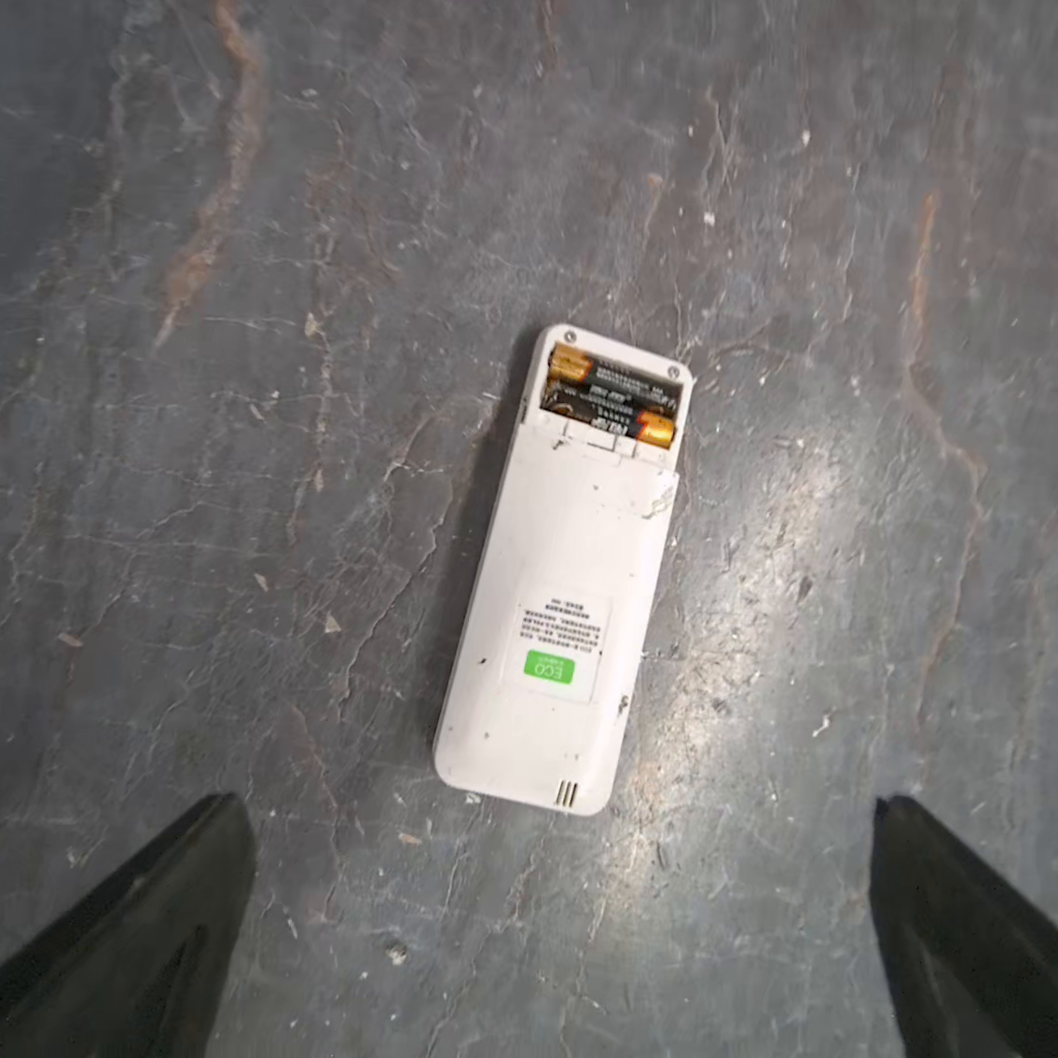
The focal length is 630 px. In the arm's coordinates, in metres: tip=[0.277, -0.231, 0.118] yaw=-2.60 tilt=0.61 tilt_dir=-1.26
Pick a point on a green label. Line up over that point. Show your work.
Green label: at (546, 667)
Spot straight below the gripper: (499, 707)
Gap right in the image ≈ 0.014 m
Gap up in the image ≈ 0.010 m
Image right, in the arm's axes = (cos(yaw), sin(yaw)) = (cos(-2.60), sin(-2.60)) = (-0.857, -0.516)
Image up, in the arm's axes = (-sin(yaw), cos(yaw)) = (0.516, -0.857)
Move = gap right * image right + gap up * image up = 0.014 * (-0.857, -0.516) + 0.010 * (0.516, -0.857) = (-0.007, -0.016) m
Goal = tip + move = (0.277, -0.231) + (-0.007, -0.016) = (0.270, -0.247) m
Distance to move = sqrt((-0.007)^2 + (-0.016)^2) = 0.017 m
Already lined up (within 0.02 m)? 0.017 < 0.02, so yes
